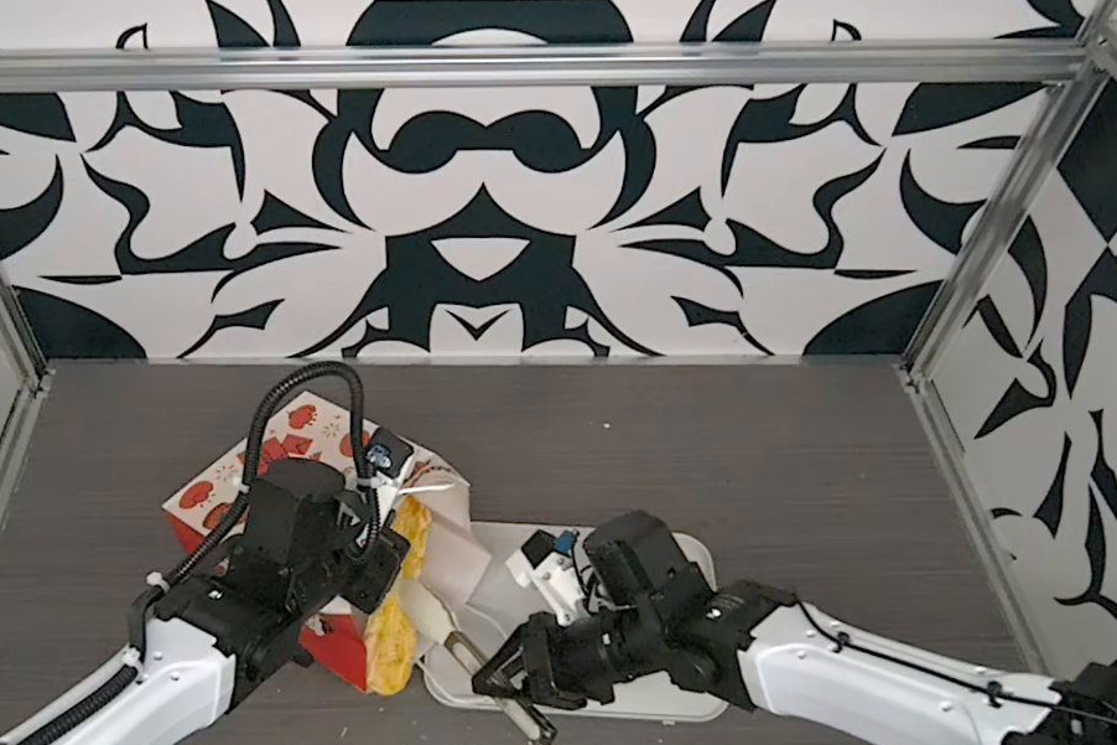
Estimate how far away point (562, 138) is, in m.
1.033
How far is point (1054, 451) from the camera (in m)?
1.003
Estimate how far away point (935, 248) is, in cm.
115.7
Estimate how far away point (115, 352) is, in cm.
127.2
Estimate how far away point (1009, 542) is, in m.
1.104
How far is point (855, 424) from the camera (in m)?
1.208
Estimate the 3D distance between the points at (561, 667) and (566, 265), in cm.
59.3
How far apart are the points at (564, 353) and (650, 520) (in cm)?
59.8
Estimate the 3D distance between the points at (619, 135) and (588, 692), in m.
0.618
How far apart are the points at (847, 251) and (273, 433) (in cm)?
73.0
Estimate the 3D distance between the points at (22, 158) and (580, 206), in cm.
63.4
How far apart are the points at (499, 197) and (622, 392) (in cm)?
32.4
